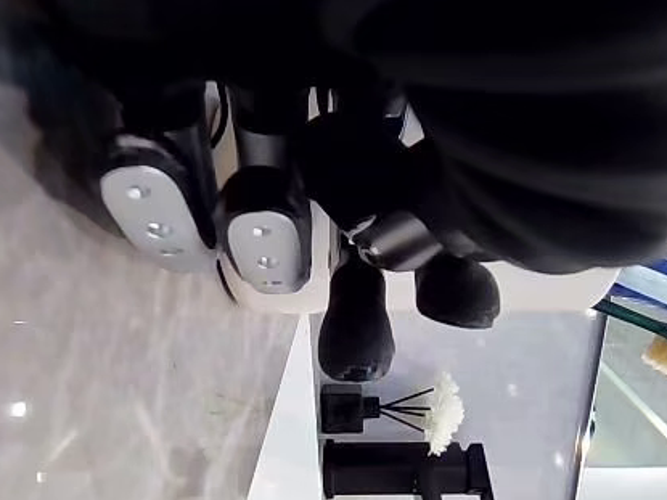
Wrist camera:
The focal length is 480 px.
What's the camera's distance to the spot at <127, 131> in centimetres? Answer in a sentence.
Measured from the camera, the spot at <127, 131> is 8.6 centimeters away.
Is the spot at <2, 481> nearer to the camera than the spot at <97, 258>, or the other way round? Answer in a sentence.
The nearer to the camera, of the spot at <97, 258> and the spot at <2, 481>, is the spot at <2, 481>.
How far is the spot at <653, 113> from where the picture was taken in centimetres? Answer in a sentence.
By my estimate, the spot at <653, 113> is 4.9 centimeters from the camera.
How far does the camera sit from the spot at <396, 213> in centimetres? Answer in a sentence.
Seen from the camera, the spot at <396, 213> lies at a depth of 8.3 centimeters.
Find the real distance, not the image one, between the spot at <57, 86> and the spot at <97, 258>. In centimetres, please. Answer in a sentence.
Taking depth into account, the spot at <57, 86> and the spot at <97, 258> are 3.1 centimeters apart.
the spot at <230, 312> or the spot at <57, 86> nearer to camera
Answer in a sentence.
Looking at the spot at <230, 312> and the spot at <57, 86>, what sits nearer the lens is the spot at <57, 86>.
